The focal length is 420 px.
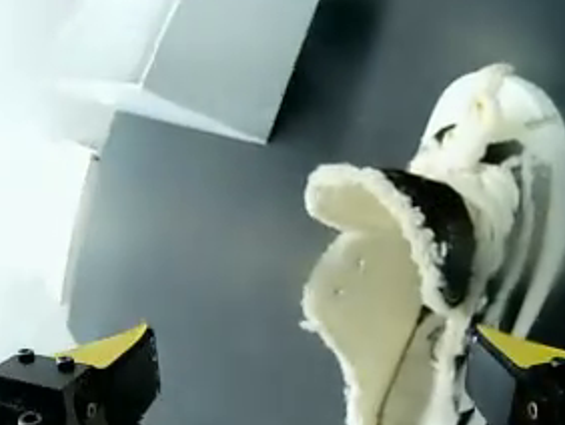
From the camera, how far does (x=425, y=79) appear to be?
29.8cm

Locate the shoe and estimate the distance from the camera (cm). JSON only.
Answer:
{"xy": [447, 293], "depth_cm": 14.4}

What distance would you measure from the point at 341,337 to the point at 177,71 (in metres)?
0.234

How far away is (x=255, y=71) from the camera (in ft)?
1.213

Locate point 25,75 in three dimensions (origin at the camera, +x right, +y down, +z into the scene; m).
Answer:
(-0.912, -0.459, 1.229)

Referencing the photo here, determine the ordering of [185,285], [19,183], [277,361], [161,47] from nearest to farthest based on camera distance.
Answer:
[161,47], [277,361], [185,285], [19,183]

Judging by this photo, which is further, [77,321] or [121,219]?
[77,321]

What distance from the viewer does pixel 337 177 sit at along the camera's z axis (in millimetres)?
162

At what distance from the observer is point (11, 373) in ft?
0.224

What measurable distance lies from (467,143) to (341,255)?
0.274ft

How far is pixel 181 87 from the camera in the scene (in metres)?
0.324

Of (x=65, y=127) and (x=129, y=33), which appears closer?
(x=129, y=33)

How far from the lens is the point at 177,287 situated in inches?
18.04

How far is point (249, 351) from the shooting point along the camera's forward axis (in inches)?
14.51

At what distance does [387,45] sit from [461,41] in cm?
6.7

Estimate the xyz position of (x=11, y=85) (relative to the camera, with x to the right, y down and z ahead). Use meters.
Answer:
(-0.950, -0.418, 1.201)

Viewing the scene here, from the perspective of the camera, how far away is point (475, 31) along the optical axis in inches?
10.79

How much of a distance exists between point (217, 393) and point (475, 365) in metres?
0.338
